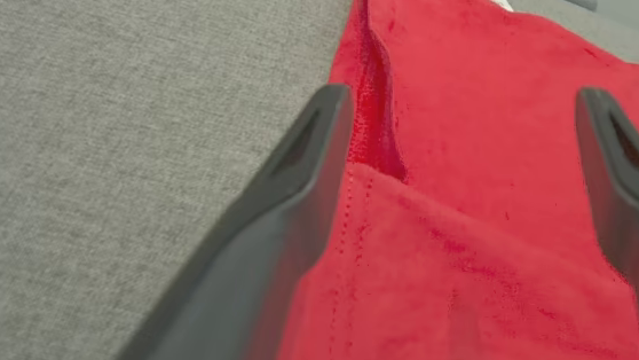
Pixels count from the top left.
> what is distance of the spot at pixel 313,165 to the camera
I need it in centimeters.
8.6 cm
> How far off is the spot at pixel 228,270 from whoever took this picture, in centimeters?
7.5 cm
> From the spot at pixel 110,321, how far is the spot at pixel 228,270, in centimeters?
8.1 cm
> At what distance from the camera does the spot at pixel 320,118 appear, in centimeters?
9.4 cm
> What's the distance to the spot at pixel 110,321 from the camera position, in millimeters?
145 mm
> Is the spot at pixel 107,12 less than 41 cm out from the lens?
yes
